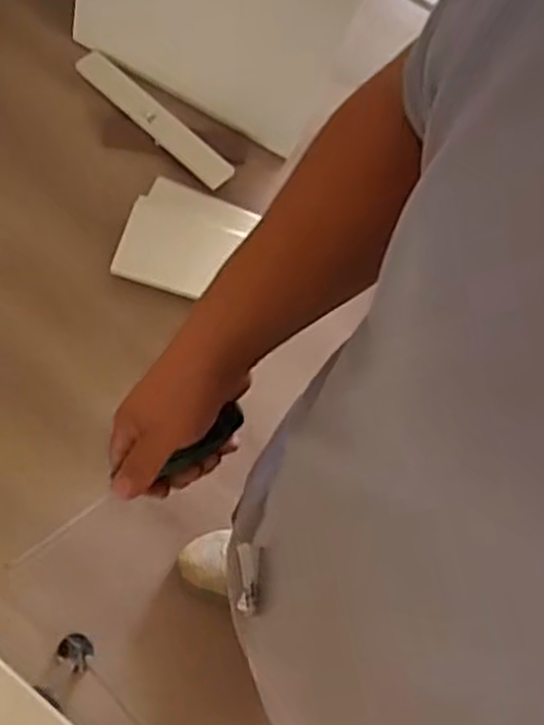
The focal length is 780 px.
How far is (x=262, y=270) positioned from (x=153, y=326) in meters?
1.040

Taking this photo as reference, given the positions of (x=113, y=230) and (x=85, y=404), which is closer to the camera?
(x=85, y=404)

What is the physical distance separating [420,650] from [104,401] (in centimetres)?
123.5

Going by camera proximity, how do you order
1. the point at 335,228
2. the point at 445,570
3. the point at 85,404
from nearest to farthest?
the point at 445,570
the point at 335,228
the point at 85,404

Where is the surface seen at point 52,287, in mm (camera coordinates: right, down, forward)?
(-460, -158, 1567)

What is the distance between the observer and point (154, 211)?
5.411 feet

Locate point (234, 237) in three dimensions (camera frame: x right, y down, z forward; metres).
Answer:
(-0.089, -0.267, 1.645)

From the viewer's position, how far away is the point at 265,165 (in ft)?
6.013

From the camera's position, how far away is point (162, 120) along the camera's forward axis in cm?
178.9

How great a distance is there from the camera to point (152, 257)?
5.244ft

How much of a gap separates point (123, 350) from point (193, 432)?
100.8 cm

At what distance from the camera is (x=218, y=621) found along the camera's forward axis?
1445 millimetres

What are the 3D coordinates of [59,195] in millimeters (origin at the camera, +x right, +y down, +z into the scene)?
(-484, -380, 1694)

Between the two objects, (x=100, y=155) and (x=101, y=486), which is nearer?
(x=101, y=486)

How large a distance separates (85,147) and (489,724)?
165.0 centimetres

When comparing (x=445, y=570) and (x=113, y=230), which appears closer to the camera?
(x=445, y=570)

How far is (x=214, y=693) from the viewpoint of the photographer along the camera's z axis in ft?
4.666

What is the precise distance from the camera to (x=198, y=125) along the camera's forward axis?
71.81 inches

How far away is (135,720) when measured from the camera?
53.84 inches

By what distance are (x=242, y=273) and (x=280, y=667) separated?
0.253 m

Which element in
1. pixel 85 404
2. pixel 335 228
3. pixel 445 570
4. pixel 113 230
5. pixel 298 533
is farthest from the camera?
pixel 113 230

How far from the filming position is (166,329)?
1.568 m

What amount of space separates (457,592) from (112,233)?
149.1 cm
